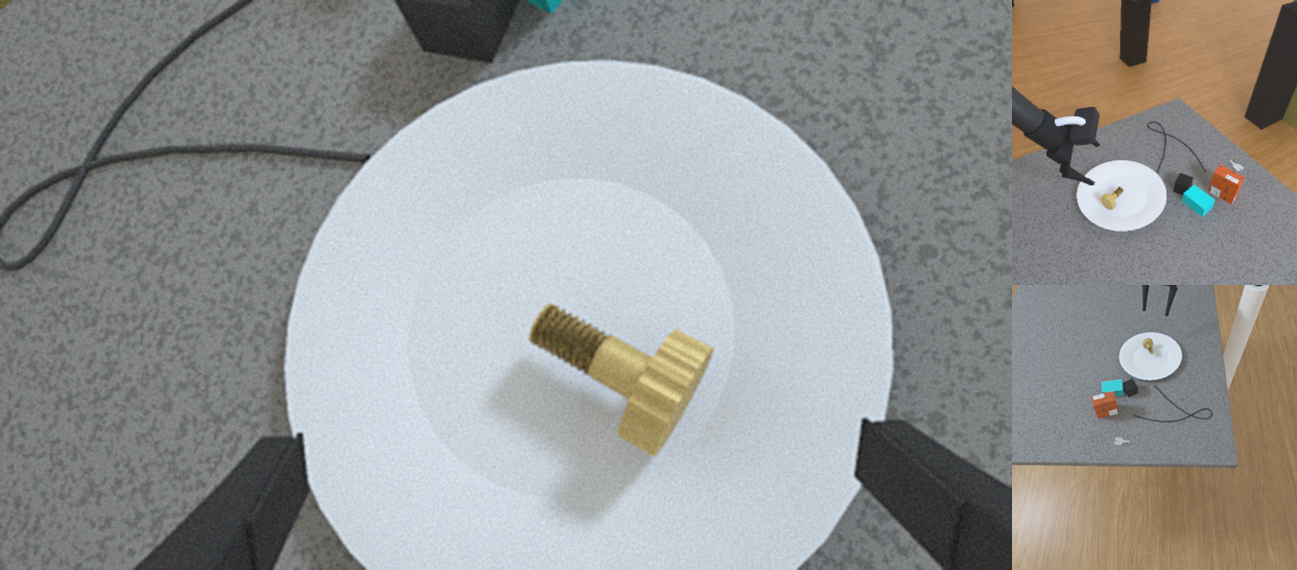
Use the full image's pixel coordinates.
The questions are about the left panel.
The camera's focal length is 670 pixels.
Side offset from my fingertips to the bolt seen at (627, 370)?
Right: 2.8 centimeters.

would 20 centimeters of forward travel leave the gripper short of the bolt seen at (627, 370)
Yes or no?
No.

